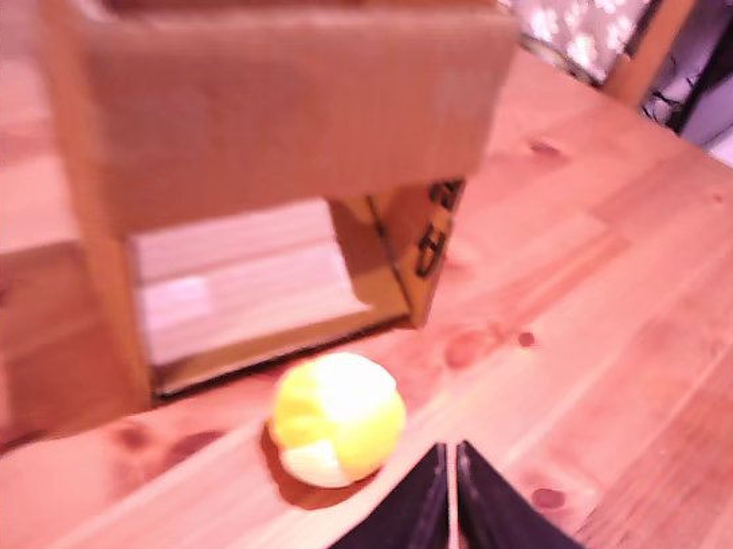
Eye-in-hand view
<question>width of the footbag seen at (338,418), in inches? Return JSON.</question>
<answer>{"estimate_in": 2.2}</answer>
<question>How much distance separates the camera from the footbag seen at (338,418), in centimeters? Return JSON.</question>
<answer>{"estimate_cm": 24.5}</answer>
